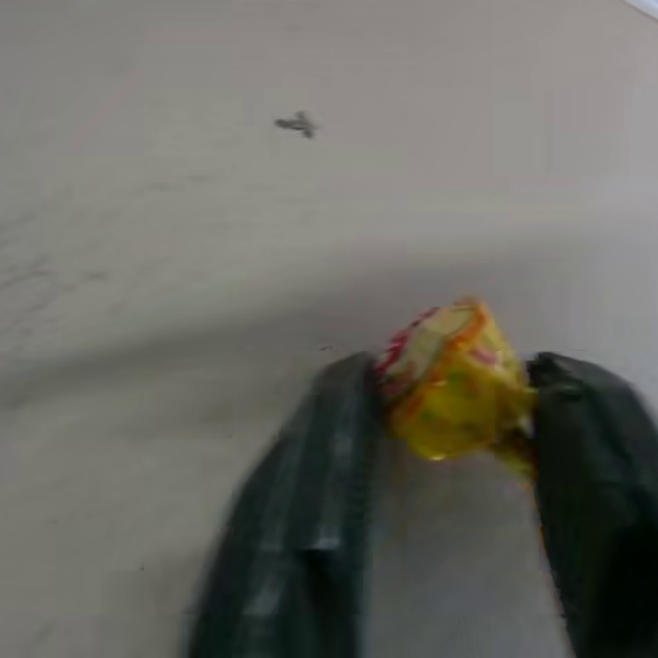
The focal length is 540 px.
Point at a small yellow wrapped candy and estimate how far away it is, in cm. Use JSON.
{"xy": [448, 381], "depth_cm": 8.8}
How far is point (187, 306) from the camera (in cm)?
9.7
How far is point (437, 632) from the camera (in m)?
0.075
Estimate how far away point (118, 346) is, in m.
0.091
